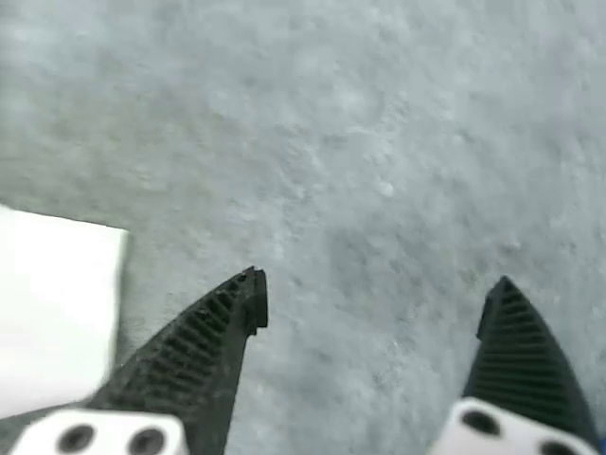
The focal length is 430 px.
please estimate depth for the surface at 89,50
(Unit: cm) A rough figure will do.
~17 centimetres.
please estimate depth for the surface at 424,203
(Unit: cm) A rough figure will do.
~18 centimetres.
please estimate depth for the surface at 574,227
(Unit: cm) A rough figure will do.
~18 centimetres.
